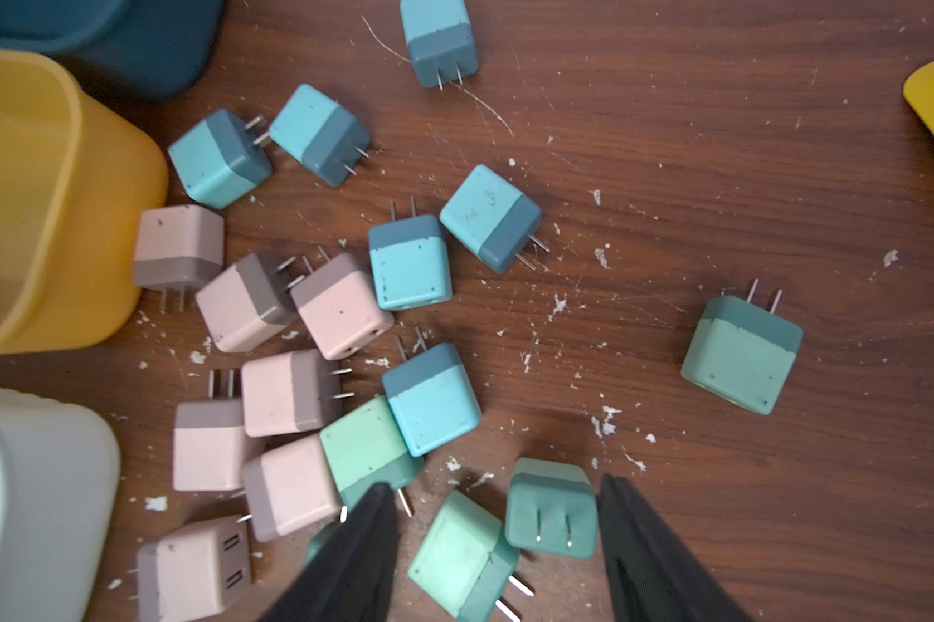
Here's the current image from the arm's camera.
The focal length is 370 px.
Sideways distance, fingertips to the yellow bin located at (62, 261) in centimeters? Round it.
23 left
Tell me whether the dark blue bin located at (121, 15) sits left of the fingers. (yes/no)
yes
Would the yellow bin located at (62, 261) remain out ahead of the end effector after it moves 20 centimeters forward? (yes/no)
no
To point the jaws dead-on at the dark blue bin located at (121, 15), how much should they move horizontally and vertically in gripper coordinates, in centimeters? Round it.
22 left and 13 up
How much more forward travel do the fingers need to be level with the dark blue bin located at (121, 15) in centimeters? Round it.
20
